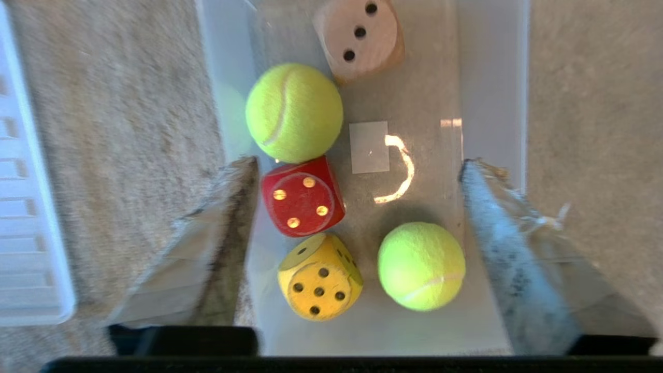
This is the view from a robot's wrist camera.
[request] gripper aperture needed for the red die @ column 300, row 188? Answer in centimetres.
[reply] Around 5.1 centimetres
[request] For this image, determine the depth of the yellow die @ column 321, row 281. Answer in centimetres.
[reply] Around 24.8 centimetres
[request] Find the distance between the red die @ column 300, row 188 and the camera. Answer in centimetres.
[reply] Around 23.0 centimetres
